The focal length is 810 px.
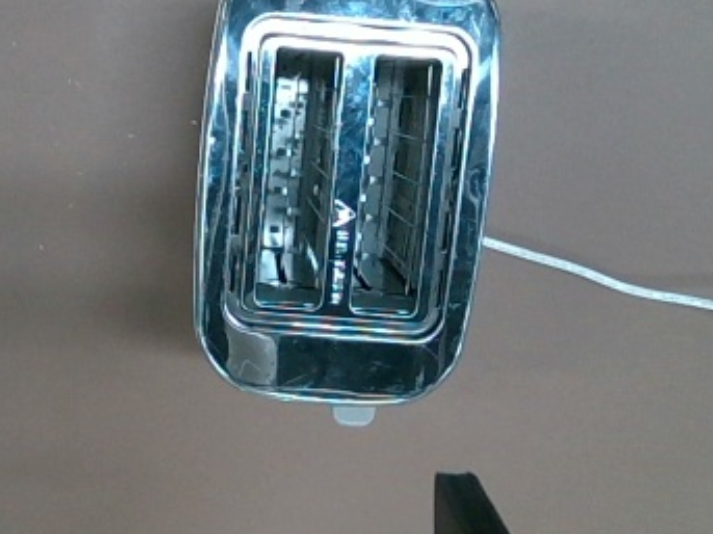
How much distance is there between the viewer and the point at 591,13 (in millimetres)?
605

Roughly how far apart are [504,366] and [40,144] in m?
0.40

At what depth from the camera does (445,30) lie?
1.363ft

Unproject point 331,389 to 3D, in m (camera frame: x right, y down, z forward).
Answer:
(-0.015, 0.066, 0.448)

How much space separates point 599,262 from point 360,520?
277mm

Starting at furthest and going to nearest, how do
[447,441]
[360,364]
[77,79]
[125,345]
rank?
[447,441] → [125,345] → [77,79] → [360,364]

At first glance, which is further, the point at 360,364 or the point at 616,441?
the point at 616,441

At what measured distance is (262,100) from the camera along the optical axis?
41.3 centimetres

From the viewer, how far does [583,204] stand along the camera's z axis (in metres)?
0.64

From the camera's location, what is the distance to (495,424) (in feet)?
2.19

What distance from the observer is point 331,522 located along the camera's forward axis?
0.67m

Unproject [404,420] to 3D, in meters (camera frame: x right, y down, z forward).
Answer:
(0.035, 0.120, 0.656)

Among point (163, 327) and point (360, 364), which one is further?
point (163, 327)

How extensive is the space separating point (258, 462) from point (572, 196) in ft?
1.05

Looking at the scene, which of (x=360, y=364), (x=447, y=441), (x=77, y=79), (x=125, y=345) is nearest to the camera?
(x=360, y=364)

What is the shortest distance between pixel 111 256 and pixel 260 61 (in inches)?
9.97

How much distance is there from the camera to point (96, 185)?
1.916ft

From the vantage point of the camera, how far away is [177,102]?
1.899 ft

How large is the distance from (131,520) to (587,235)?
422mm

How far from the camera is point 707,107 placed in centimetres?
63.2

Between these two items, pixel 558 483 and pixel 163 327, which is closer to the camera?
pixel 163 327

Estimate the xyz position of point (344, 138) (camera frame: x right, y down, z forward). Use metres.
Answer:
(-0.007, -0.068, 0.423)

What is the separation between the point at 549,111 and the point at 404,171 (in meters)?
0.17
